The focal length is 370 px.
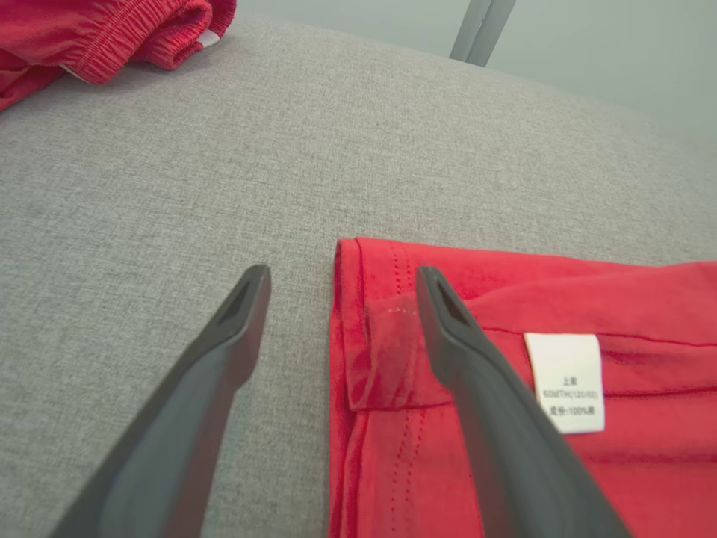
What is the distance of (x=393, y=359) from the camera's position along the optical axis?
11.5 cm

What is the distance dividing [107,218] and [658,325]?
225mm

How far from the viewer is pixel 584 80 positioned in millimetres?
685

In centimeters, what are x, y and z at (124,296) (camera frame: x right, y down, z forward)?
(-8.8, 1.0, 13.0)

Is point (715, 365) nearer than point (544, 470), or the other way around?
point (544, 470)

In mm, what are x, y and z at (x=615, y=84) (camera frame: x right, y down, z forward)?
(480, -345, 686)

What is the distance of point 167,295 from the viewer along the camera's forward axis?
5.29 inches

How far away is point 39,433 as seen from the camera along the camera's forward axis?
104mm

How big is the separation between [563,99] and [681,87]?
0.557 meters

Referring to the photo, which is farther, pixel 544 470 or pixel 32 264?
pixel 32 264

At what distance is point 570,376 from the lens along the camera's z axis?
12.4 cm

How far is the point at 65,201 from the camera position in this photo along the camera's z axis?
0.480 ft

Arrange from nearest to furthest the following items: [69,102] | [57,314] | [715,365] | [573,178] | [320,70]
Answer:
[57,314]
[715,365]
[69,102]
[573,178]
[320,70]

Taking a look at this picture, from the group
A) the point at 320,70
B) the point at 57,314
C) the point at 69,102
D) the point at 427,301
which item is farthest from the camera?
the point at 320,70

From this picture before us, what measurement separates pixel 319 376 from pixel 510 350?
66 millimetres

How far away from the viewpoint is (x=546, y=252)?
7.55 inches

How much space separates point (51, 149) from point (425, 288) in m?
0.191

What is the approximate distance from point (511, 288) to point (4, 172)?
0.731 ft

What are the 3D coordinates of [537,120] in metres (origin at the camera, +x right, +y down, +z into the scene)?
(0.140, -0.117, 0.290)

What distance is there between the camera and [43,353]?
114mm

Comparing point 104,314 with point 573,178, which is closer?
point 104,314

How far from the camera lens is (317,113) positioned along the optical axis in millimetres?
225

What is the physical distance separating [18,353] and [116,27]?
0.173 metres
